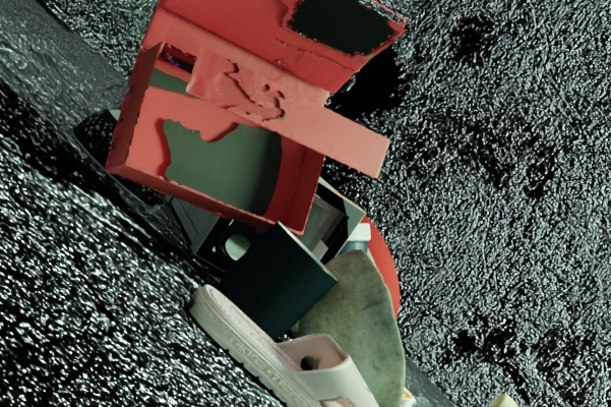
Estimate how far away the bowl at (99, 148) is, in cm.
104.2
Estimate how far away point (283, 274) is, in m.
0.889
